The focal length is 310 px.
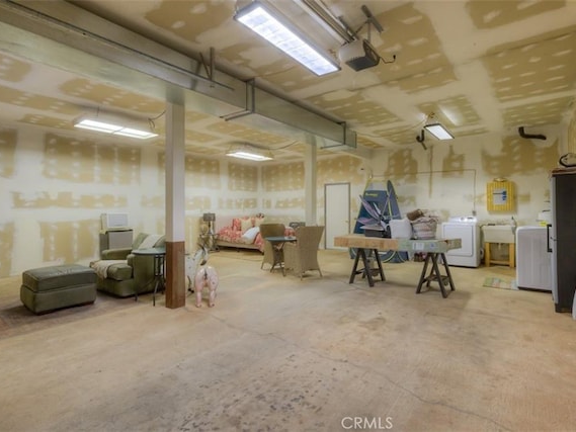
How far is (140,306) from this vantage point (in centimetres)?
398

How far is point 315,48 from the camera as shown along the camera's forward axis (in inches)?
109

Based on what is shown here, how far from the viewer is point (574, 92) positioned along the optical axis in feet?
13.4

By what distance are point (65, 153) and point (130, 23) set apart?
4.88 meters

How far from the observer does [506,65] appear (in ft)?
11.0

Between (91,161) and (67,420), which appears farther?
(91,161)

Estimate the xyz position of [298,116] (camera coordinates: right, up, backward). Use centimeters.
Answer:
(16, 150, -471)

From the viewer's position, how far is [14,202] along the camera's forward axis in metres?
5.85

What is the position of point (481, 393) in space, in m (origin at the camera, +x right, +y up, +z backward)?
(1.23, -1.13, -1.93)

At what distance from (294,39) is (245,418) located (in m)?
2.81

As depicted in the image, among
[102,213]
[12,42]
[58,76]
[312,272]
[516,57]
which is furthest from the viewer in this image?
[102,213]

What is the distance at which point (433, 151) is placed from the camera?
7.24 metres

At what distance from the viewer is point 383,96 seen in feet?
14.4

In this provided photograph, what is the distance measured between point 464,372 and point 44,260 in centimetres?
716

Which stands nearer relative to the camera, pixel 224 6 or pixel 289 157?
pixel 224 6

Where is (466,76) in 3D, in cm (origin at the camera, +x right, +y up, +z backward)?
(216, 169, -367)

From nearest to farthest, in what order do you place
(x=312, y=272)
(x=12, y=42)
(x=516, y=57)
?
(x=12, y=42), (x=516, y=57), (x=312, y=272)

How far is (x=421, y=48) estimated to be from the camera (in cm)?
304

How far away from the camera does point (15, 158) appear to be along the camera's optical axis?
5867mm

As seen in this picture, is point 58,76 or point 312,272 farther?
point 312,272

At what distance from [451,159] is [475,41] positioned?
453cm

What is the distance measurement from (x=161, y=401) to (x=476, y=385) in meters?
2.03

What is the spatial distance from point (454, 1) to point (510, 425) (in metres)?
2.89
